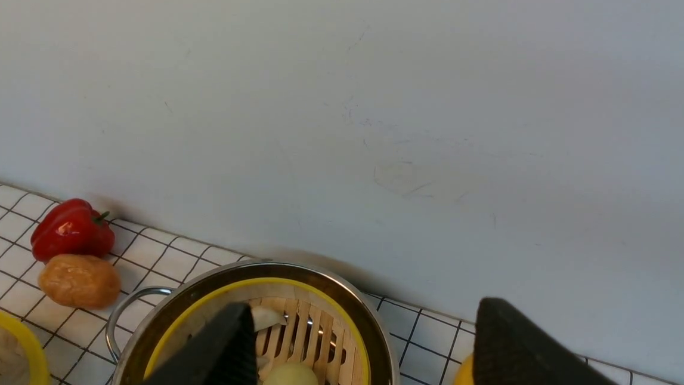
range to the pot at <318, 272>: 0.614m
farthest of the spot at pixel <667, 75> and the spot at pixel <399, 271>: the spot at pixel <399, 271>
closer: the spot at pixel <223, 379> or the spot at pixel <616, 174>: the spot at pixel <223, 379>
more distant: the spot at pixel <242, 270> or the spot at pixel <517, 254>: the spot at pixel <242, 270>
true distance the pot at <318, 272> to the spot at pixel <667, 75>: 0.391m
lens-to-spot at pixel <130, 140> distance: 0.627m
